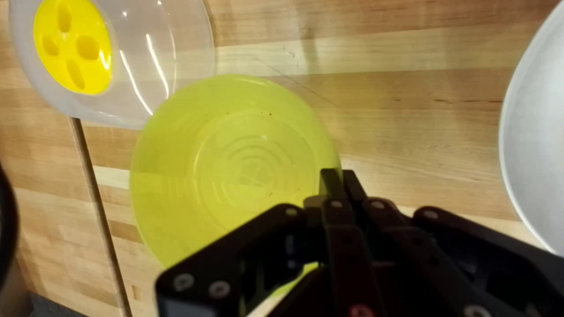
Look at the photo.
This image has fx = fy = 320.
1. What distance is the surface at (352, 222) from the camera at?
0.112 metres.
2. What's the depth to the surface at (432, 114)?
0.228 metres.
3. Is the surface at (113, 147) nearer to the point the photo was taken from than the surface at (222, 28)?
No.
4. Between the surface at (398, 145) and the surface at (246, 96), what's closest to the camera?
The surface at (246, 96).
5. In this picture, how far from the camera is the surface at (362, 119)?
0.250 metres.
